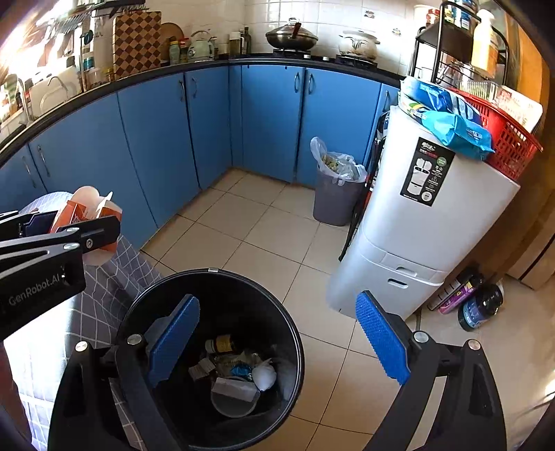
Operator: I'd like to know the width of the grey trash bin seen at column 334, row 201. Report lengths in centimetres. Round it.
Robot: 21 cm
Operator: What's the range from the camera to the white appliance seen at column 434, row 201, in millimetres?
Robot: 355 mm
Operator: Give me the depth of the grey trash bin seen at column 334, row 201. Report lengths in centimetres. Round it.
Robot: 101 cm
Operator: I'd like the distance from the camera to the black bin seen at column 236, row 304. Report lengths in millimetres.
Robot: 294 mm
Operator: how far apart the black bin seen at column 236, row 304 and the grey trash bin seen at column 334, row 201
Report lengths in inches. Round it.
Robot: 33 in
